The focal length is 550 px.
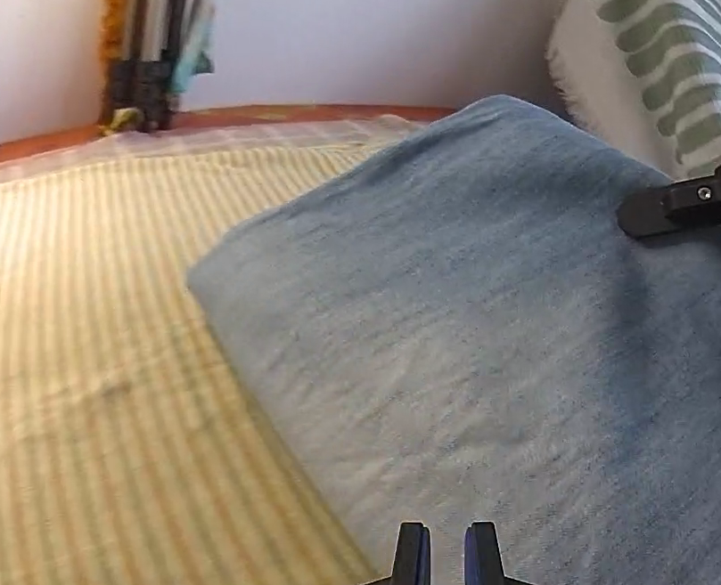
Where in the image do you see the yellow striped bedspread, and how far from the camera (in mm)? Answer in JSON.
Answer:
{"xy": [10, 431], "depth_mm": 176}

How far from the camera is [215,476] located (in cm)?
17.5

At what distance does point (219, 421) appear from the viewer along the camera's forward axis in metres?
0.196

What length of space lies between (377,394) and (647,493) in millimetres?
81

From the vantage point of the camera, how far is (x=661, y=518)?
0.380ft

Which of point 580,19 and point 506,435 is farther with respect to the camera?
point 580,19

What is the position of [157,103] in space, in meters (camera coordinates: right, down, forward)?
(-0.172, -0.161, 0.420)

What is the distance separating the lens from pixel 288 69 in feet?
1.821

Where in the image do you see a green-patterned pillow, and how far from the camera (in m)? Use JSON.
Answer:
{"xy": [671, 27], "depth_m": 0.539}

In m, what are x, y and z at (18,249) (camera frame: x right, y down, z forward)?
(-0.199, -0.033, 0.274)

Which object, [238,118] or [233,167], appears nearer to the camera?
[233,167]

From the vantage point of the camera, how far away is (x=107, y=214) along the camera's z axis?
314mm

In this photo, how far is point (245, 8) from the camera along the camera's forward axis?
1.590 ft

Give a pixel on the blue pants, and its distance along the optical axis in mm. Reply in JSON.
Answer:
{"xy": [512, 357], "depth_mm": 152}

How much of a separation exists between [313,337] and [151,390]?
0.076 m

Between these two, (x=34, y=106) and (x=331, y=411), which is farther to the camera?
(x=34, y=106)

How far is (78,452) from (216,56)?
0.440 m

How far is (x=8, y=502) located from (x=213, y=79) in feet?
1.512

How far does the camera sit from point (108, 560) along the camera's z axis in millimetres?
143

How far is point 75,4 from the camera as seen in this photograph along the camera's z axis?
1.270ft
